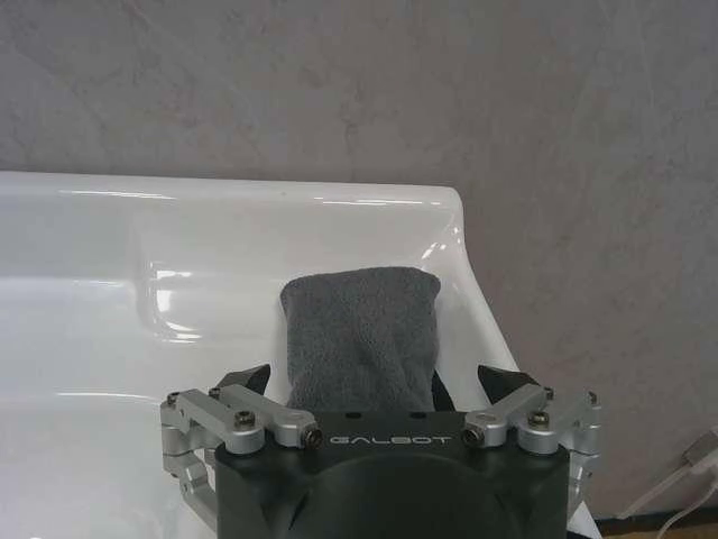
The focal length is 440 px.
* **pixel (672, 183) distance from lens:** 36 cm
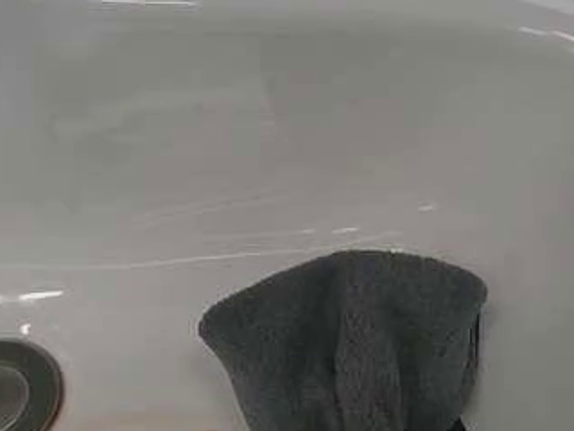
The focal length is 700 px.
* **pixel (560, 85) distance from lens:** 22 cm
